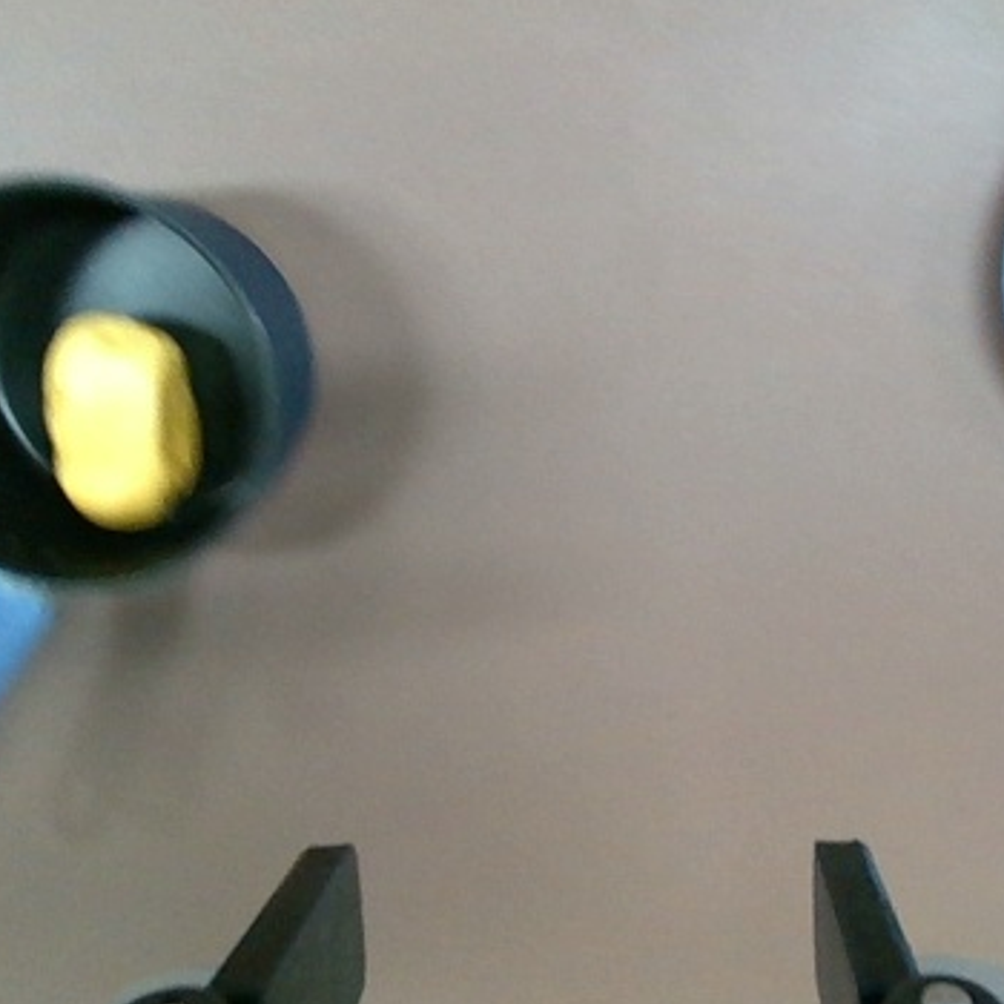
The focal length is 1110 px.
The longest visible dimension of the yellow potato is 0.095 m.
Looking through the camera, the yellow potato is about 0.477 m away.
